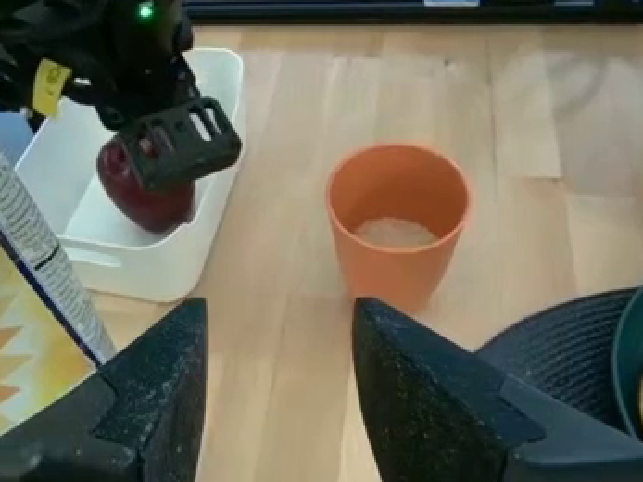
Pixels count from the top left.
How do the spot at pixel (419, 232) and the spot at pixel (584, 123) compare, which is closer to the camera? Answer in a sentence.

It's the spot at pixel (419, 232).

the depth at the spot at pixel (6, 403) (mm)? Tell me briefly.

Roughly 235 mm.

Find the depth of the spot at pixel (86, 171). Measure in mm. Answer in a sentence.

It's roughly 478 mm from the lens.

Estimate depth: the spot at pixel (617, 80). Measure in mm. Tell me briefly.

538 mm, roughly.

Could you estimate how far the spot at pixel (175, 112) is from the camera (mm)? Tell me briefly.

294 mm.

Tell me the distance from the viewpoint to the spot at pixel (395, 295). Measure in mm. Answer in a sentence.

That's 379 mm.

